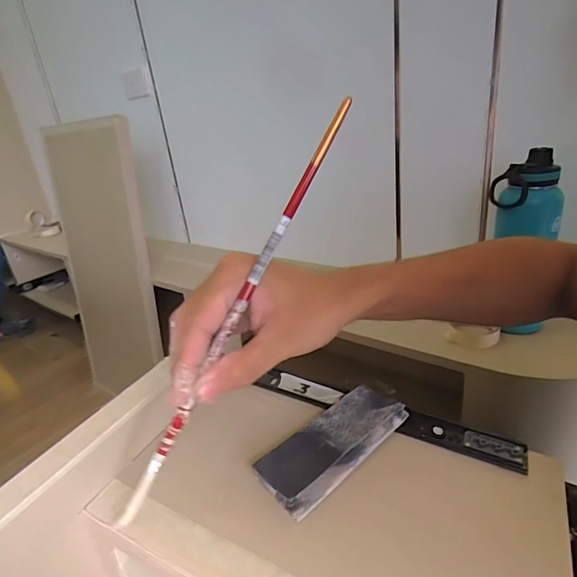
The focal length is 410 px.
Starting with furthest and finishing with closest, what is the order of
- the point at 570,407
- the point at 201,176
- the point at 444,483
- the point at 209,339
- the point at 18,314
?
the point at 18,314, the point at 201,176, the point at 570,407, the point at 444,483, the point at 209,339

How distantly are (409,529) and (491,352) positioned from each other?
0.444 m

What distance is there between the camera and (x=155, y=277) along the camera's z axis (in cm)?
115.9

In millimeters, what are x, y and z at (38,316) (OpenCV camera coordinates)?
(-1259, 139, 2038)

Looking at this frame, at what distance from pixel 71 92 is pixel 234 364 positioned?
1.673 meters

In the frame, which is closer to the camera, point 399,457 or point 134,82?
point 399,457

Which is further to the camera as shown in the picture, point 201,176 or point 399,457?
point 201,176

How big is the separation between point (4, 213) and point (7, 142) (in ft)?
1.026

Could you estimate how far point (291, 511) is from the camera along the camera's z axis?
9.78 inches

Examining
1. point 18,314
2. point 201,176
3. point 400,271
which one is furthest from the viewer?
point 18,314

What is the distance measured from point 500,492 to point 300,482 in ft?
0.429

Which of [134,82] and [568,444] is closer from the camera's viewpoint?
[568,444]

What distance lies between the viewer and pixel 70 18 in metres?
1.311

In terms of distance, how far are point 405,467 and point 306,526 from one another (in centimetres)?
8.0

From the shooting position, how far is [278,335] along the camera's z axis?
0.251 metres

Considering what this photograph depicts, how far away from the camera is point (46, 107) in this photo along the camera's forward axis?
1601 millimetres

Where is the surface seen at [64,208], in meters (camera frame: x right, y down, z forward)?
(-0.683, -0.244, 1.238)

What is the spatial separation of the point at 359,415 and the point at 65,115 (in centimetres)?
177.1

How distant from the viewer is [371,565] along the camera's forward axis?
222mm

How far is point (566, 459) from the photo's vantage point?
873mm

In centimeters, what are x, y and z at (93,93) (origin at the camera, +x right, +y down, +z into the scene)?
(-70.2, -70.2, 146.1)

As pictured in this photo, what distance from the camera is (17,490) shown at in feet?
0.733

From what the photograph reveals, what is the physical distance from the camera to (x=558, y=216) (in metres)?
0.622
